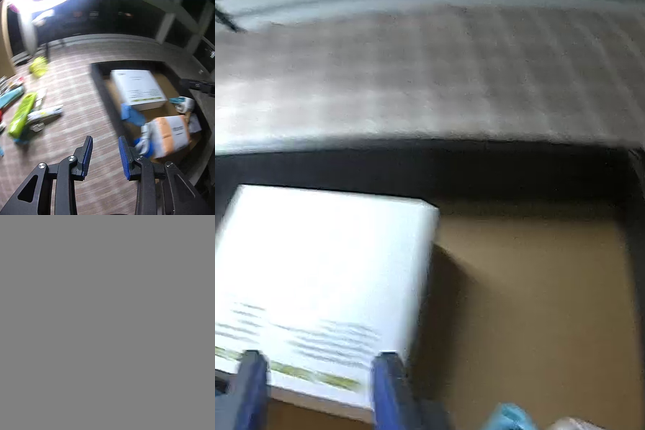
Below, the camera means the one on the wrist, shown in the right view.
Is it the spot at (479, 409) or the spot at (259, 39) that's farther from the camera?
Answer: The spot at (259, 39)
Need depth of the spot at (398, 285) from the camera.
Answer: 23.1cm
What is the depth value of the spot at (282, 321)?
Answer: 21.8cm
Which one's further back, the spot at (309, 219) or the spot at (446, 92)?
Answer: The spot at (446, 92)
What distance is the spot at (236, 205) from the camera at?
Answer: 26.4cm
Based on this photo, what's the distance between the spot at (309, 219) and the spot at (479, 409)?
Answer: 14.8cm
